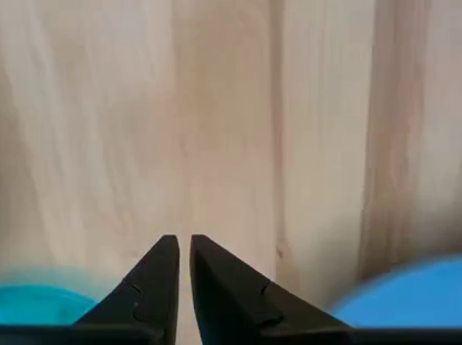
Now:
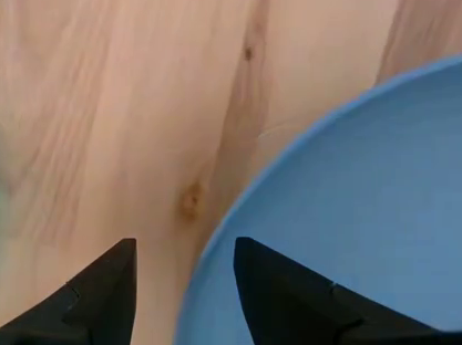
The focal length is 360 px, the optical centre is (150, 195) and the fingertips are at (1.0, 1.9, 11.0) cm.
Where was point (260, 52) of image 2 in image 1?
[286, 252]
